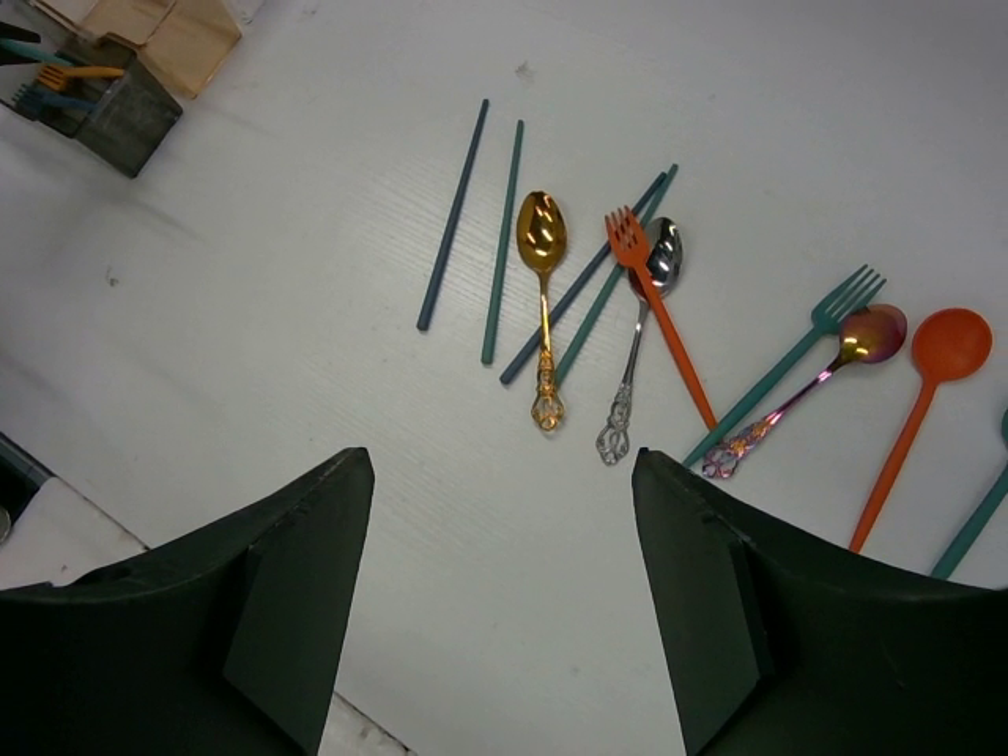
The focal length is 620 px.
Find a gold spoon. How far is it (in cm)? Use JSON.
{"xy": [541, 229], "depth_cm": 41.6}
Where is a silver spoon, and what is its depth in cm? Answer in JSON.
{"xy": [663, 232], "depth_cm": 40.0}
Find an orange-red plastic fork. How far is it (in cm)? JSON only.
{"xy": [627, 240], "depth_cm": 41.3}
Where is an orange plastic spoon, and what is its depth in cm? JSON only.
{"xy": [953, 342], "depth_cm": 36.8}
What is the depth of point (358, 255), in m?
0.451
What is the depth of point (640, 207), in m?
0.429
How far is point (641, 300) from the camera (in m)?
0.412
